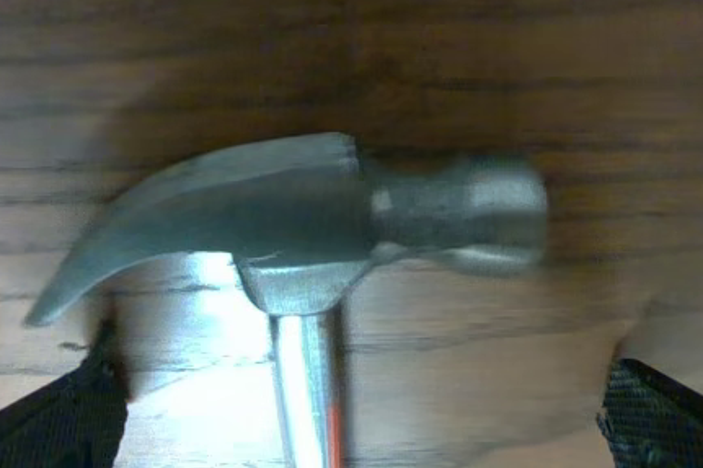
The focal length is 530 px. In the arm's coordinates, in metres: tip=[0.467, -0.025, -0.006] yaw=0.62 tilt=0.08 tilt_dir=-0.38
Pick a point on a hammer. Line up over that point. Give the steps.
Hammer: at (286, 203)
Where the gripper would land: (356, 387)
Offset right in the picture ≈ -0.009 m
Offset up in the picture ≈ 0.044 m
Picture right, in the arm's axes = (cos(yaw), sin(yaw)) = (cos(0.62), sin(0.62)) = (0.814, 0.581)
Picture up, in the arm's axes = (-sin(yaw), cos(yaw)) = (-0.581, 0.814)
Move = offset right · picture right + offset up · picture up = -0.009 · (0.814, 0.581) + 0.044 · (-0.581, 0.814) = (-0.033, 0.031) m
Target = tip + move = (0.467, -0.025) + (-0.033, 0.031) = (0.434, 0.006) m
Distance to move = √((-0.033)² + 0.031²) = 0.045 m
Already lined up (within 0.02 m)? 0.045 ≥ 0.02, so no
